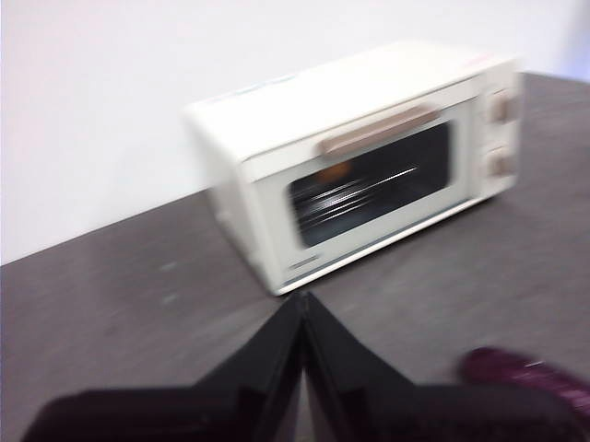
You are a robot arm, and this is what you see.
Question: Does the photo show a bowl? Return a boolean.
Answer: False

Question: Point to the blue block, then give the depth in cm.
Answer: I can't see the blue block here.

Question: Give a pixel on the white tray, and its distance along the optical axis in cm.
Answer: I don't see a white tray.

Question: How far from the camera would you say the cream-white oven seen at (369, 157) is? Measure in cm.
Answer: Approximately 44.9 cm.

